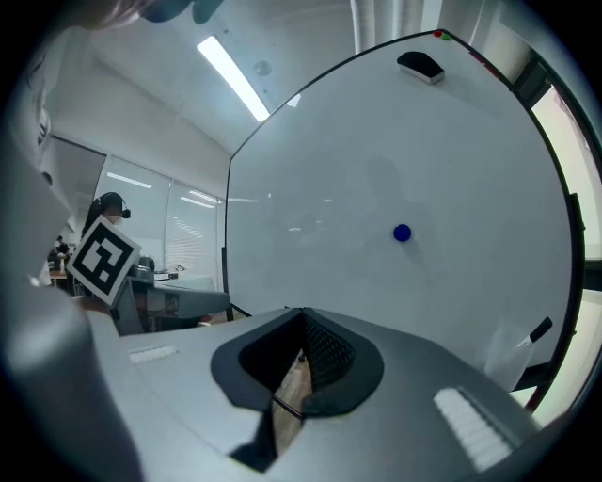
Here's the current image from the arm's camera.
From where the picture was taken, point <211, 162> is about 91.2 inches away.
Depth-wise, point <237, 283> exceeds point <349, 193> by 13.3 inches.
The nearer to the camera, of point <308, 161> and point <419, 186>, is point <419, 186>.
